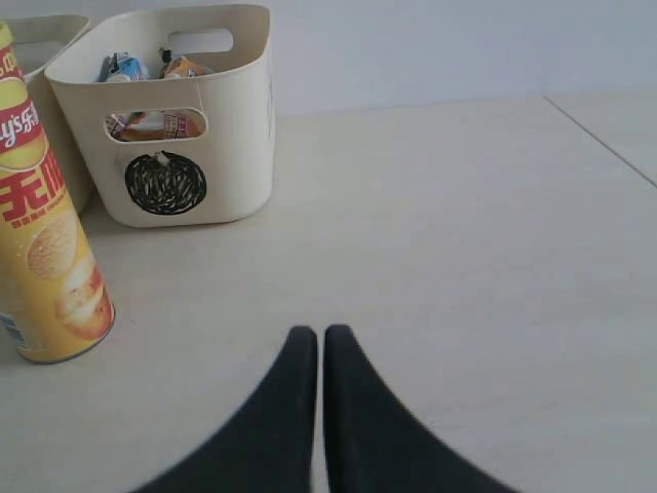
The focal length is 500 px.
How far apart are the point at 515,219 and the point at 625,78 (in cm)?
37.6

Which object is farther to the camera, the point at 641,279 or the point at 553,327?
the point at 641,279

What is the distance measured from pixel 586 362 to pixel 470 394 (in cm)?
8.1

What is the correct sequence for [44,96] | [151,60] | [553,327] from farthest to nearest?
[151,60] > [44,96] > [553,327]

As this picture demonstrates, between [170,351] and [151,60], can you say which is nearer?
[170,351]

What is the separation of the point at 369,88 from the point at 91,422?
1.645 feet

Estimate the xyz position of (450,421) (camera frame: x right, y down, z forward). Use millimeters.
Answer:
(71, 114, 295)

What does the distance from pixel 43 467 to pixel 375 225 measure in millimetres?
299

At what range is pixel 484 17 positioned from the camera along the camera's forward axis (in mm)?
621

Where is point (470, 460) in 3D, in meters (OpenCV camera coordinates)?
(0.077, 0.127, 0.275)

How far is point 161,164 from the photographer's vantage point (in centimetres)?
42.3

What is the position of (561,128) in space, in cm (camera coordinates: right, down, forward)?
(27.5, -11.3, 60.0)

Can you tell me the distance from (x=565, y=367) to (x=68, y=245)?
12.66 inches

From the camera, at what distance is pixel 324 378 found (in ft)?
0.325

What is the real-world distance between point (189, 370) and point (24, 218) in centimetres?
13.6

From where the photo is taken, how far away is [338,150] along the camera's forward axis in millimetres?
583

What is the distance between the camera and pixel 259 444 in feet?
0.229

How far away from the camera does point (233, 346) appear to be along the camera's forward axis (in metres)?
0.349

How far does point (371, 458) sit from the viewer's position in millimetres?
66

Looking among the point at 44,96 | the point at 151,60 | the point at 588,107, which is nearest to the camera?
the point at 44,96

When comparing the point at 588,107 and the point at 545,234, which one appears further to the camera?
the point at 588,107

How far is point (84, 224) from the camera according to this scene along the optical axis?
19.04 inches

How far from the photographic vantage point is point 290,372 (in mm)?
92
